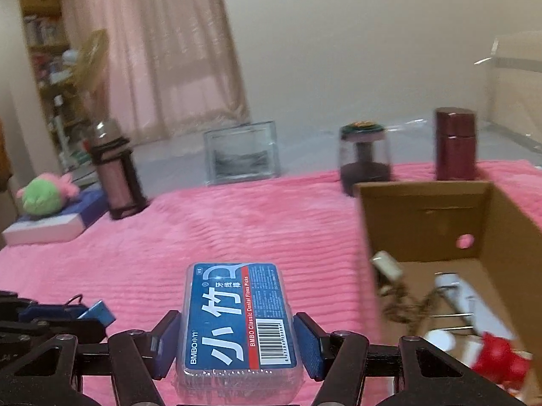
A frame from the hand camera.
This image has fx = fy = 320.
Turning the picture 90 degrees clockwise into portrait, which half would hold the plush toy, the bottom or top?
Top
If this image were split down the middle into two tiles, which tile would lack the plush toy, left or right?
Right
